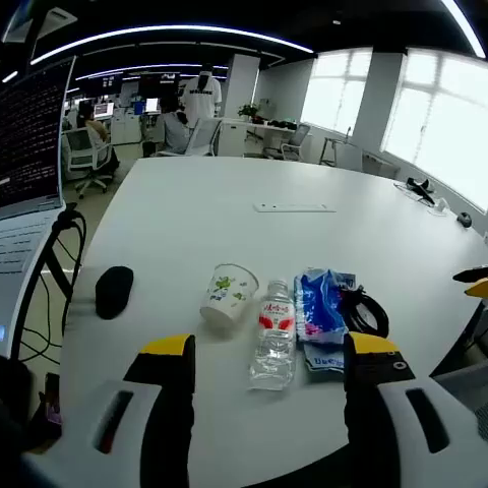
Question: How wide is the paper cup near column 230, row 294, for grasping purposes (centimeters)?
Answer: Approx. 6.1 centimeters

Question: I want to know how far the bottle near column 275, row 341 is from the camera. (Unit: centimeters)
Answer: Approx. 24.1 centimeters

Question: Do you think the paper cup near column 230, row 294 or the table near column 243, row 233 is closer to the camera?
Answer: The paper cup

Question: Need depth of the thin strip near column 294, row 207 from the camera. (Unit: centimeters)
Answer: Approx. 67.7 centimeters

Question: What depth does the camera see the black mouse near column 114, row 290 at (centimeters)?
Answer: Approx. 26.9 centimeters

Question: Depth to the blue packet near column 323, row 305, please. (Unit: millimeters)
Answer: Approx. 319 millimeters

